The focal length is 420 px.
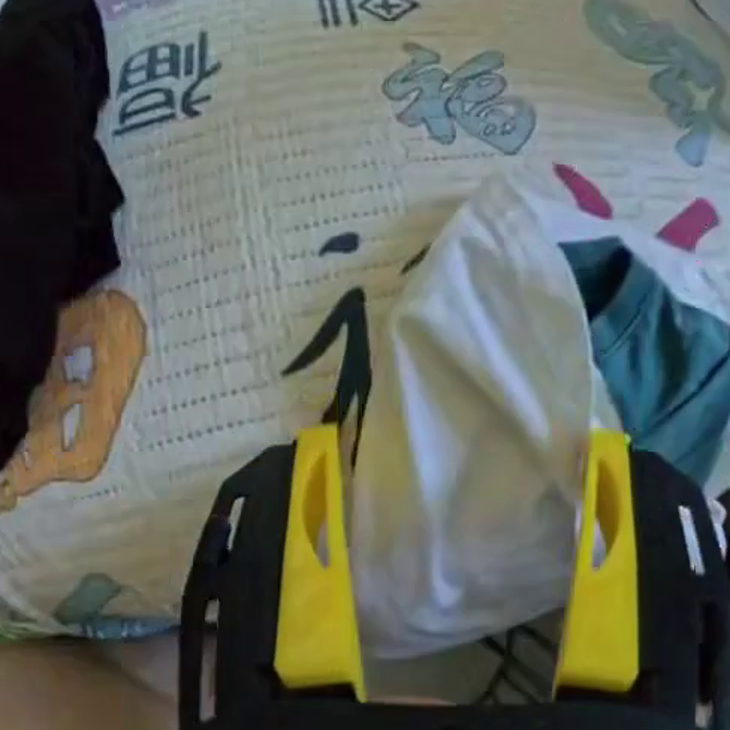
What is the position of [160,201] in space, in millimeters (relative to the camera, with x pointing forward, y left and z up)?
(191, 102, 80)

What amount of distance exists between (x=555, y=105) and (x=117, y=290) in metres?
0.253

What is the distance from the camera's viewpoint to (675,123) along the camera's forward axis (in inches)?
8.47

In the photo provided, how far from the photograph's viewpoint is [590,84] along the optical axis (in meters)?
0.213

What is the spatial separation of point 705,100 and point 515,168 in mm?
212

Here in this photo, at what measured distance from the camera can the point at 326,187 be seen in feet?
0.633

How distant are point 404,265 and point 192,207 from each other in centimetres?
10.6

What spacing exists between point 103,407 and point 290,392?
0.086m

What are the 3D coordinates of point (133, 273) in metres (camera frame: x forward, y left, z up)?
(0.185, 0.109, 0.044)

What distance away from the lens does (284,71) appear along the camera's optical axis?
0.203 meters

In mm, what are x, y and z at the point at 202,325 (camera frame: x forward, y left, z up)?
(181, 71, 18)

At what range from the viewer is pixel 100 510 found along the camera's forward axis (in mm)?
165

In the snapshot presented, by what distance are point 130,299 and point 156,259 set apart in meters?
0.021

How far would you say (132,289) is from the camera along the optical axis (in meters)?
0.183

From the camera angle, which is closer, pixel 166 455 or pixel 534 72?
pixel 166 455

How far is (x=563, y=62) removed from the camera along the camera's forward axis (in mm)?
214

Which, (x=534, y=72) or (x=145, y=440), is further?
(x=534, y=72)

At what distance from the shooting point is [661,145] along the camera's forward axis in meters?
0.211

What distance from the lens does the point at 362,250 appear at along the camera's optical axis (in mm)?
189

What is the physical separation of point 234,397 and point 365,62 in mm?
189
